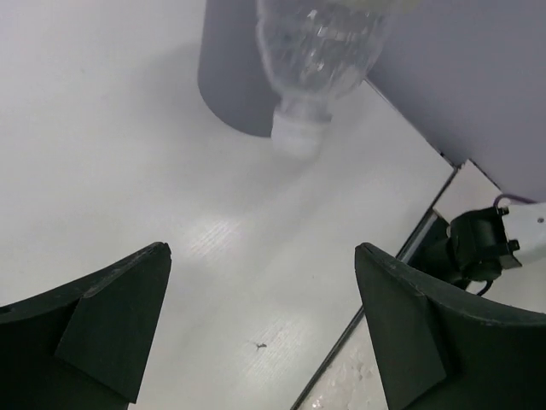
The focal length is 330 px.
Operator: please estimate depth for pixel [333, 226]
Tell me briefly.
Robot: About 50.8 cm.
Operator: Camera-wise, pixel [496, 370] or pixel [104, 220], which is closer? Answer in a sentence.
Robot: That would be pixel [496, 370].
Operator: how far apart pixel [104, 220] and pixel [333, 226]
Tell me briefly.
Robot: Approximately 31.2 cm.
